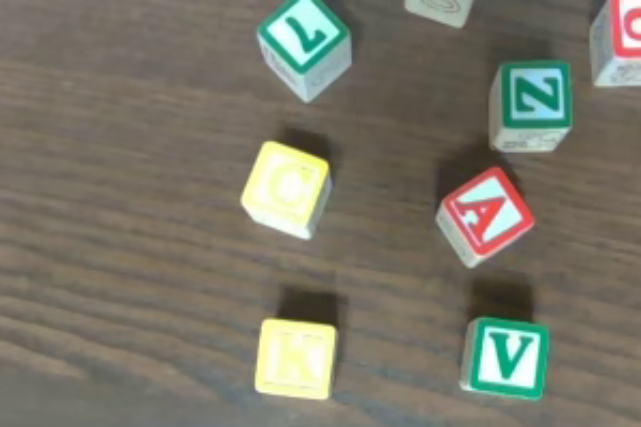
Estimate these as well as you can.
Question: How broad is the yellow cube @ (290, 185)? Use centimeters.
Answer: 3.3 cm

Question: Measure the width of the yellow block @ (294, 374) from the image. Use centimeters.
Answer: 3.1 cm

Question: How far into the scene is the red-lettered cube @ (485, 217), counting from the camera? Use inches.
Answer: 11.3 in

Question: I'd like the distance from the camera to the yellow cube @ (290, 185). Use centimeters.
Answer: 29.0 cm

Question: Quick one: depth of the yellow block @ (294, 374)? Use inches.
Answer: 11.1 in

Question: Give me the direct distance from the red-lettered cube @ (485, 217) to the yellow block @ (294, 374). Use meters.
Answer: 0.101 m

